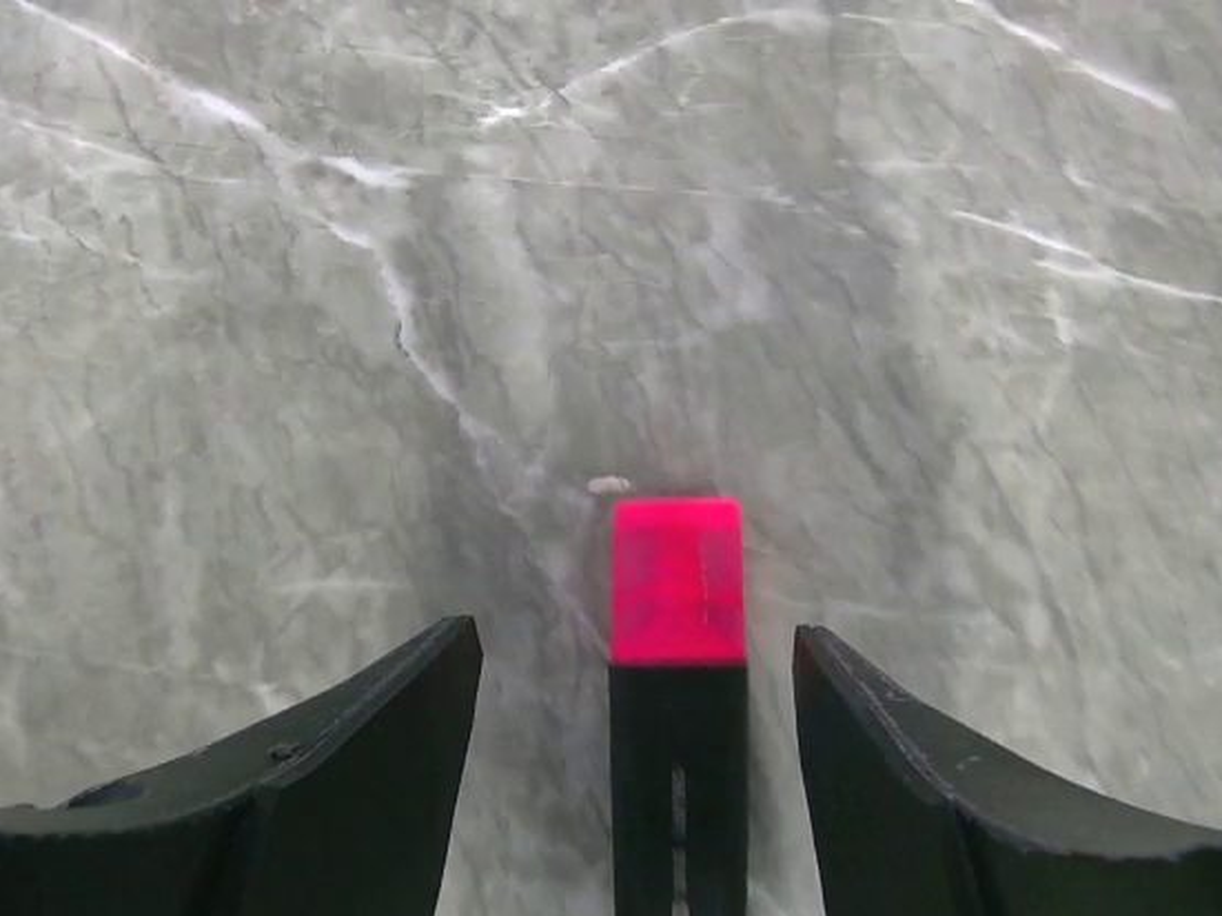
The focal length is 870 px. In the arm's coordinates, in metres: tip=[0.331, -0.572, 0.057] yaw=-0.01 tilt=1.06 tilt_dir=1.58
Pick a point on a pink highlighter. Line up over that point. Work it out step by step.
Pink highlighter: at (679, 741)
Spot straight below the gripper: (642, 646)
Gap right in the image ~ 0.008 m
Gap up in the image ~ -0.018 m
Image right, in the arm's axes = (cos(yaw), sin(yaw)) = (cos(-0.01), sin(-0.01)) = (1.000, -0.010)
Image up, in the arm's axes = (-sin(yaw), cos(yaw)) = (0.010, 1.000)
Move = gap right * image right + gap up * image up = 0.008 * (1.000, -0.010) + (-0.018) * (0.010, 1.000) = (0.008, -0.018) m
Target = tip + move = (0.331, -0.572) + (0.008, -0.018) = (0.339, -0.590) m
Distance to move = sqrt(0.008**2 + (-0.018)**2) = 0.01970 m
Lined up before moving (within 0.02 m)? 0.01970 < 0.02, so yes
